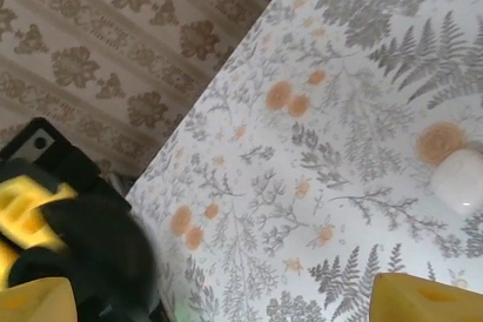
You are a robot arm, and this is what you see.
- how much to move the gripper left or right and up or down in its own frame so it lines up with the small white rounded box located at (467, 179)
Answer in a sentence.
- Move the gripper 18.7 centimetres to the right and 11.1 centimetres down.
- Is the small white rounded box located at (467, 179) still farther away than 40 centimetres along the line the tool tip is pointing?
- No
